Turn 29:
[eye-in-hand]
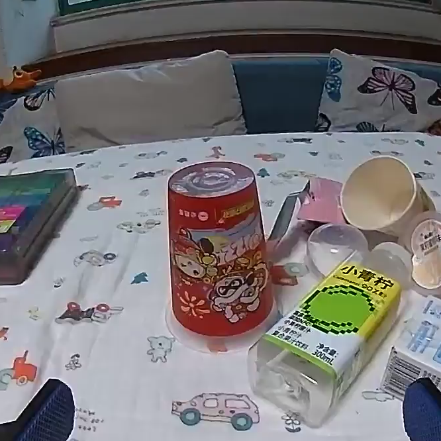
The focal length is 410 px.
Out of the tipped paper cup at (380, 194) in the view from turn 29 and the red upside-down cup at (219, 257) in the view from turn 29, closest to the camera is the red upside-down cup.
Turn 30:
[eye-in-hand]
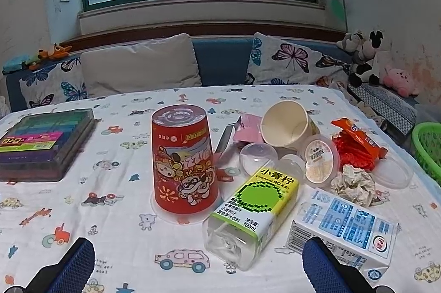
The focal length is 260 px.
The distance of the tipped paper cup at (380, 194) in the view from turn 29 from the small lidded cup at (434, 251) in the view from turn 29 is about 2.8 inches.
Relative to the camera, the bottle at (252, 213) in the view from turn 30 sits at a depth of 9.2 inches.
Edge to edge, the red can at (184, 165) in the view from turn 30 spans 2.6 inches.
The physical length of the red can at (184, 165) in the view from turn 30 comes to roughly 5.3 inches.
